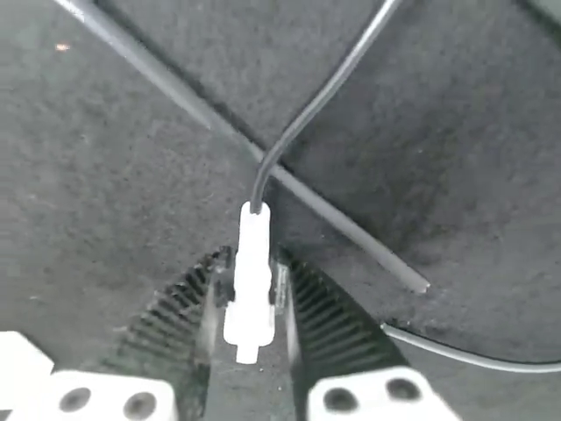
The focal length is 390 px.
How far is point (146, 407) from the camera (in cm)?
7.5
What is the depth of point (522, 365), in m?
0.160
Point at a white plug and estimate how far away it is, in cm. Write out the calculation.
Position in the image: (250, 294)
Edge pixels: (248, 363), (252, 213)
Apparent size = sqrt((252 - 248)**2 + (363 - 213)**2) = 150 px
Physical size ~ 4.8 cm
Distance from the camera = focal length * physical size / apparent size = 390 * 4.8 / 150 = 12.5 cm
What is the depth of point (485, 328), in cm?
15.6
